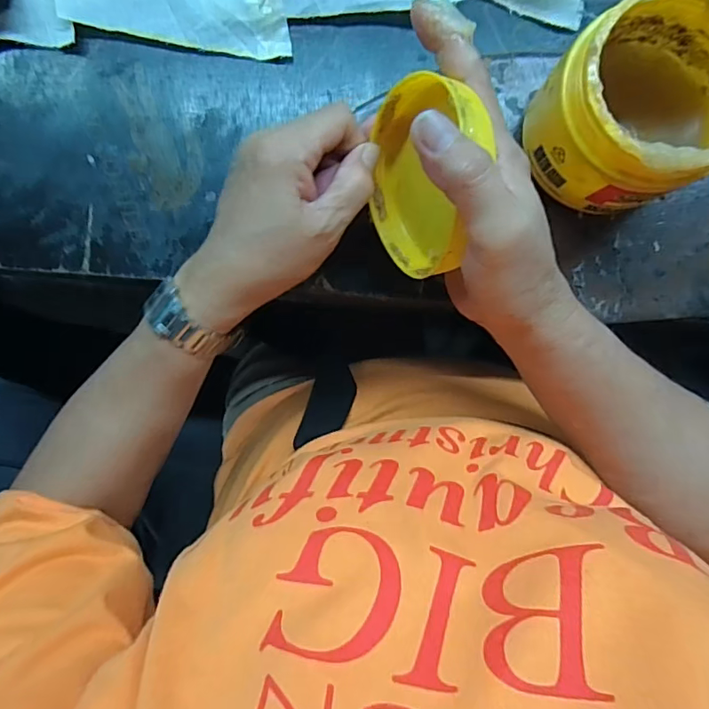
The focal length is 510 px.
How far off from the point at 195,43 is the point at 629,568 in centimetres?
38.9

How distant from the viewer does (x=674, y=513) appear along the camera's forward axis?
280mm

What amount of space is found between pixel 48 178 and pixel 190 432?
287mm

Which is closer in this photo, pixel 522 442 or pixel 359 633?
pixel 359 633

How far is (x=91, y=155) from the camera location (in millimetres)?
344

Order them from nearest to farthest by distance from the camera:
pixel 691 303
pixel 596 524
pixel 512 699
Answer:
1. pixel 512 699
2. pixel 596 524
3. pixel 691 303

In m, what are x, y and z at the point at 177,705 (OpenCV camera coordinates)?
(-0.059, 0.114, 0.171)

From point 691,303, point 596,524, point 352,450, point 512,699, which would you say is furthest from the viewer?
point 691,303

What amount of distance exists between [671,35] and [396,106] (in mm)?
157

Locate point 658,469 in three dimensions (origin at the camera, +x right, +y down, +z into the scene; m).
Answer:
(0.154, 0.057, 0.277)

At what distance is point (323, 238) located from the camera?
0.256m

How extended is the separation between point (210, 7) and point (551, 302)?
11.79 inches

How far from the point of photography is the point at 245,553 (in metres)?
0.223

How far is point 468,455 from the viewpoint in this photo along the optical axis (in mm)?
288

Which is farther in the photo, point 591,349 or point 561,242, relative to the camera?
point 561,242

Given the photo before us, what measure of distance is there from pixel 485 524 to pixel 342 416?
142mm

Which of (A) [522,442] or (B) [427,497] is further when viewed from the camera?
(A) [522,442]

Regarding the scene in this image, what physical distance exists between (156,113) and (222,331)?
18.8cm

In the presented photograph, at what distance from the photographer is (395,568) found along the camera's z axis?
0.213 metres

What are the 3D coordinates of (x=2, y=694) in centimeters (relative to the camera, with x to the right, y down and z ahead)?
(-12.8, 12.3, 18.3)

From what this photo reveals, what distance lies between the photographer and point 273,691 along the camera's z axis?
0.171 meters

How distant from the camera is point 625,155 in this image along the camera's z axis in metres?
0.243

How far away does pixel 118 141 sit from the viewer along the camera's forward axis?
344 millimetres
